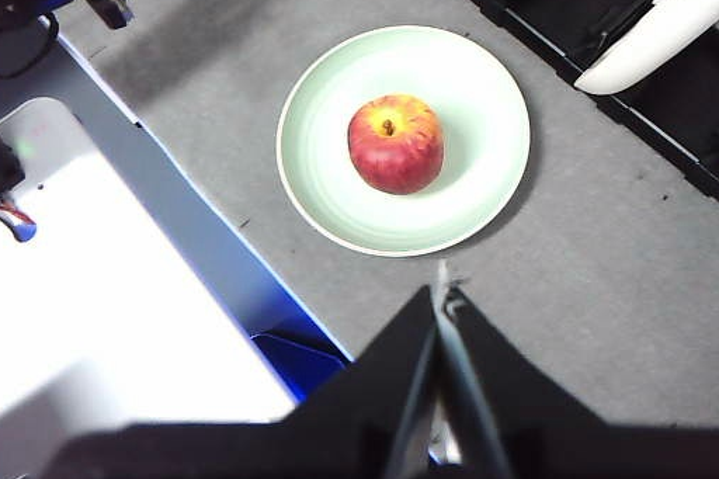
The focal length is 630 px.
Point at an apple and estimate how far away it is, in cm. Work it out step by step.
Position in the image: (396, 146)
Edges: (396, 94), (396, 193)
Size in pixels = 193 - 94 = 99 px
Real size ~ 7.3 cm
Depth = focal length * real size / size in pixels = 630 * 7.3 / 99 = 46.5 cm
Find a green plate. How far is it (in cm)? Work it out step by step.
Position in the image: (427, 62)
Edges: (277, 141), (528, 141)
Size in pixels = 528 - 277 = 251 px
Real size ~ 19.8 cm
Depth = focal length * real size / size in pixels = 630 * 19.8 / 251 = 49.7 cm
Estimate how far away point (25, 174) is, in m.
0.525
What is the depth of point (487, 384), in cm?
8.9
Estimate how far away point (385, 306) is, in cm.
47.2
